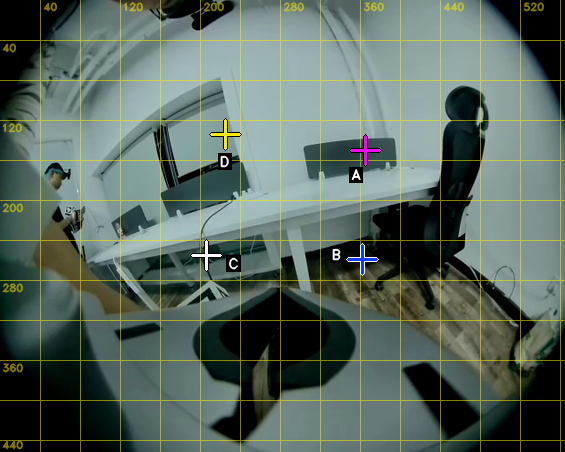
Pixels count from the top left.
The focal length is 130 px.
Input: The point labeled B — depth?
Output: 1101 mm.
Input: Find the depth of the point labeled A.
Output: 825 mm.
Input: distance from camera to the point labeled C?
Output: 1495 mm.
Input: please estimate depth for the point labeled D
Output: 994 mm.
